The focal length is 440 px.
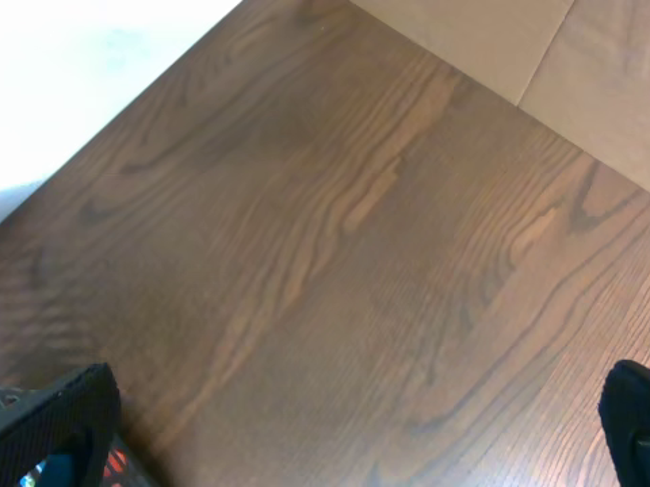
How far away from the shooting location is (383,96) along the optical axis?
58.7 centimetres

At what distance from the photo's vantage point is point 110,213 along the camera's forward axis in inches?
22.76

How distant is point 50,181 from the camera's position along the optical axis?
0.599m

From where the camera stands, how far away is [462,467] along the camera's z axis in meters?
0.453

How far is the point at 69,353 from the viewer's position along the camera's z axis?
0.532 m

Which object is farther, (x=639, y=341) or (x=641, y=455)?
(x=639, y=341)

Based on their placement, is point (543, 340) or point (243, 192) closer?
point (543, 340)

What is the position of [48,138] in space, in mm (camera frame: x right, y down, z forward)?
(-336, -128, 563)

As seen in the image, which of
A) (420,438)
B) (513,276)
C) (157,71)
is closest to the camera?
(420,438)

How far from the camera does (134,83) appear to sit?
0.608m

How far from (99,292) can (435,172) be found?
1.430ft

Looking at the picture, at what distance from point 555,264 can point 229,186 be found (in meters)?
0.414

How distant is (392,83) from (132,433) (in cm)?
53.1

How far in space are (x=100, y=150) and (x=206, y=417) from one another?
372 millimetres

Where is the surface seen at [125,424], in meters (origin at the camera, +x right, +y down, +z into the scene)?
(-0.218, 0.199, 0.503)

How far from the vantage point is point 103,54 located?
546 mm

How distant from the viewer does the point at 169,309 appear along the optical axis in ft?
1.753

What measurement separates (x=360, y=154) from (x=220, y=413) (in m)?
0.350

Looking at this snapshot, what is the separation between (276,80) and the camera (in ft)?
2.000

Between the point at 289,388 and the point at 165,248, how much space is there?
22.8cm

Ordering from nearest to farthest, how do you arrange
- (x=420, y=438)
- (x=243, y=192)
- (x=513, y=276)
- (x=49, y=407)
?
(x=49, y=407) < (x=420, y=438) < (x=513, y=276) < (x=243, y=192)

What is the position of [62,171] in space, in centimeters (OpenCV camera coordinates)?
(-34.0, -9.5, 60.2)

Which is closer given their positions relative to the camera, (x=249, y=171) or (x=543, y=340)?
(x=543, y=340)
